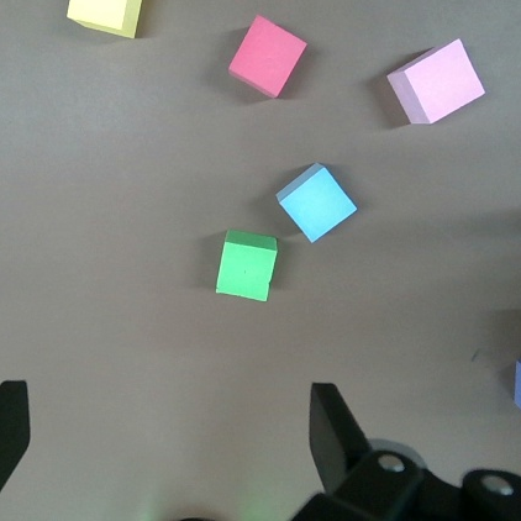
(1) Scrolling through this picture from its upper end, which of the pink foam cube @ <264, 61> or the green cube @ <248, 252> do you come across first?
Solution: the pink foam cube
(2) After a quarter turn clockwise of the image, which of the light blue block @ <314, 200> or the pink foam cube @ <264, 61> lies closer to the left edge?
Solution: the light blue block
